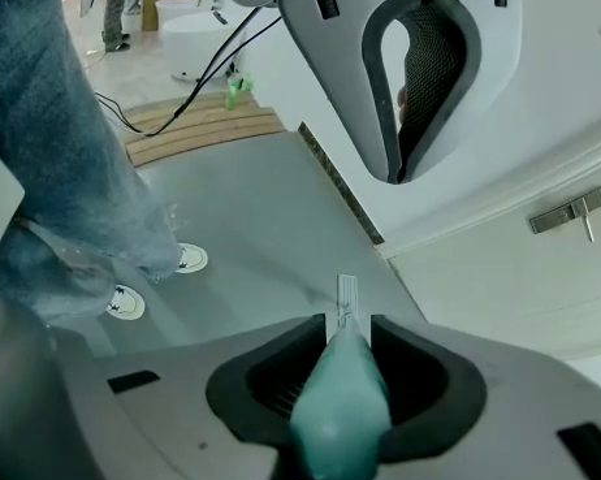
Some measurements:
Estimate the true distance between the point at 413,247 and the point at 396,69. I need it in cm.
The distance is about 102 cm.
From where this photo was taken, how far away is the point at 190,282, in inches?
About 34 in.
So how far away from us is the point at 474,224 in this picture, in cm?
Maybe 73 cm.
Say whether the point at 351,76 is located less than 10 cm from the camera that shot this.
yes
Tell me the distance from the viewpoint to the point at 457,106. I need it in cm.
6 cm.
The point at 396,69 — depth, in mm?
It's 651 mm away.
